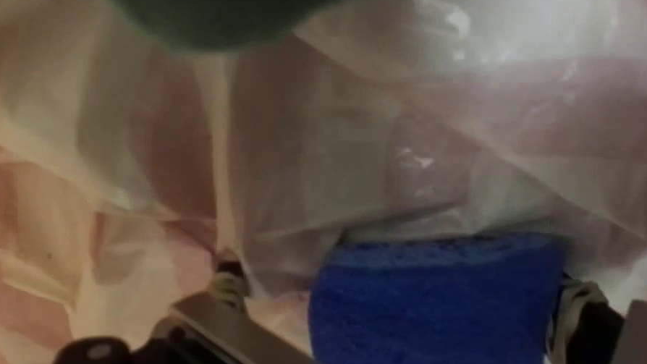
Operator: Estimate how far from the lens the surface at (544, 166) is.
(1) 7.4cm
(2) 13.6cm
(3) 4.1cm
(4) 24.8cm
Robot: (2) 13.6cm
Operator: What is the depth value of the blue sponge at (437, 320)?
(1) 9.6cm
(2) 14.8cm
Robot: (2) 14.8cm
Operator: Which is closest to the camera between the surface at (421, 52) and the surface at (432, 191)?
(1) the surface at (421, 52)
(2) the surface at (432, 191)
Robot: (1) the surface at (421, 52)
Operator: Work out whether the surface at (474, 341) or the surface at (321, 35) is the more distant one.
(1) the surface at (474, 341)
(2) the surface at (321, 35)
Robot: (1) the surface at (474, 341)
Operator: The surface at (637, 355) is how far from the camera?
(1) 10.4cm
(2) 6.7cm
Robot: (1) 10.4cm
